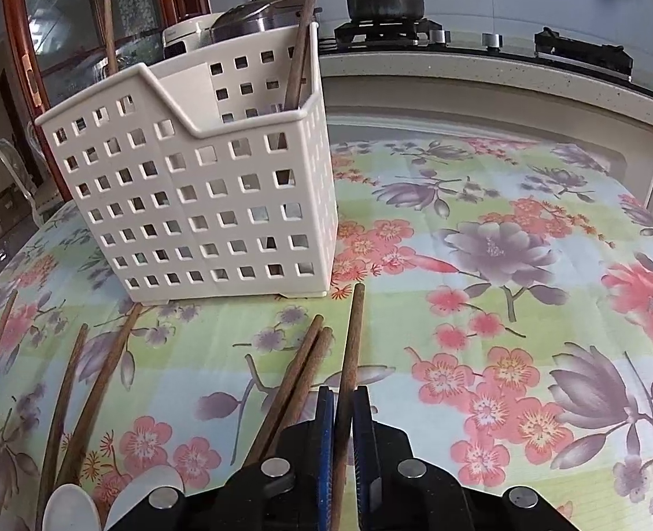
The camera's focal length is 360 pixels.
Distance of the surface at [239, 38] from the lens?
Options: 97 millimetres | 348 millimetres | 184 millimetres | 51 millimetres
184 millimetres
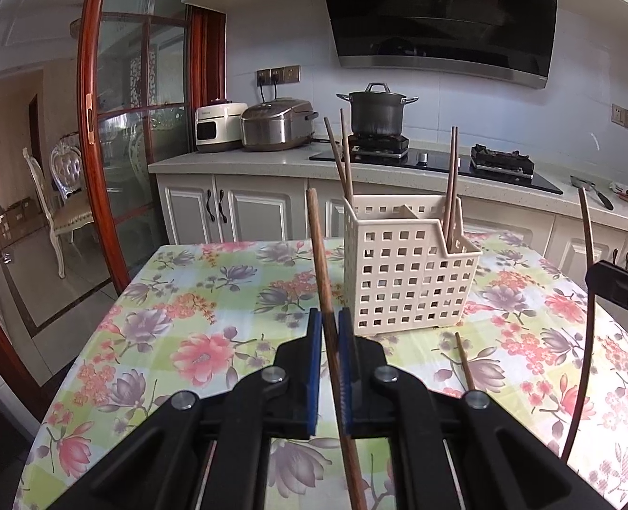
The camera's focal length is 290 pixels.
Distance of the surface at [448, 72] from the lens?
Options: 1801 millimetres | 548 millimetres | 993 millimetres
993 millimetres
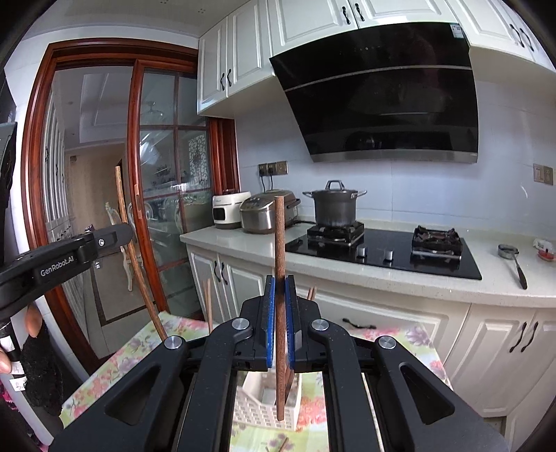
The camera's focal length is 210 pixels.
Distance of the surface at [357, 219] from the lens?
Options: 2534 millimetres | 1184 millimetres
1184 millimetres
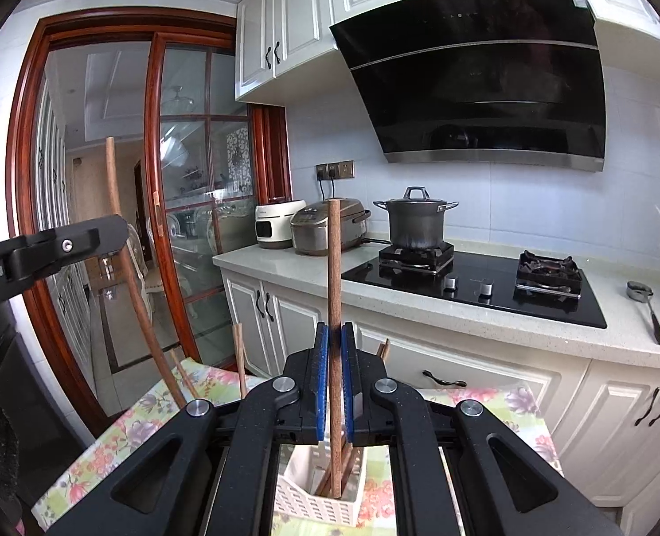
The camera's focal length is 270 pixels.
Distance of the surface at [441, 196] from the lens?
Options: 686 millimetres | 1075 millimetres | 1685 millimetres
1075 millimetres
